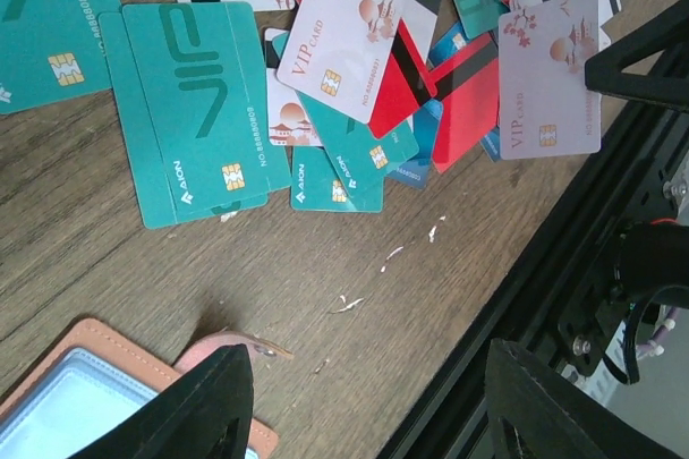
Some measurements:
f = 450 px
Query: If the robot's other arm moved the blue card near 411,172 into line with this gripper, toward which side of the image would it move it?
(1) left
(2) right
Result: (1)
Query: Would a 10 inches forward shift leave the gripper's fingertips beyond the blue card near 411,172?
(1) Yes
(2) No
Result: (1)
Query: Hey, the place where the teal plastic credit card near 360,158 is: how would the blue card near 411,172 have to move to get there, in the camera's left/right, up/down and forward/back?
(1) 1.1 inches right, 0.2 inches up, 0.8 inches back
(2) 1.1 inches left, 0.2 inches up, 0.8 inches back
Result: (2)
